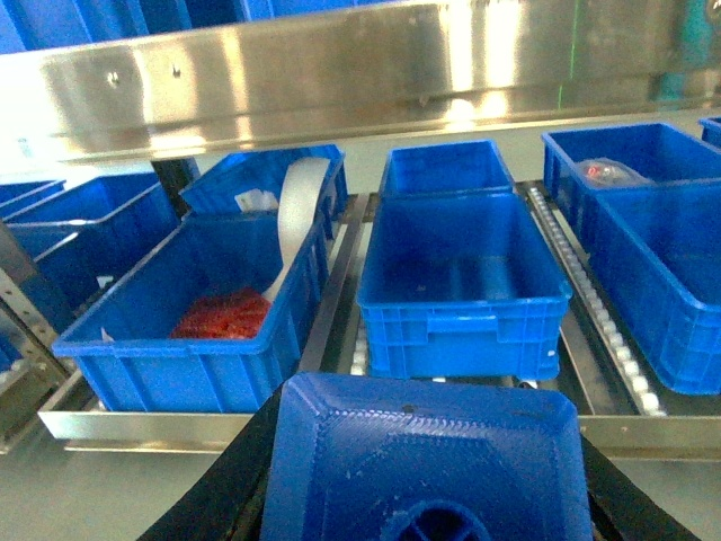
Compare the depth of point (175, 254) and point (167, 521); which is closer to the camera? point (167, 521)
I'd like the distance from the camera to point (332, 464). Report lengths in centimetres. 6.3
So how far away from us is point (201, 184) in this picture? Report lengths in centimetres. 110.5
Checking: how far is point (332, 464) from point (140, 361)? Report lengths in centimetres. 74.7
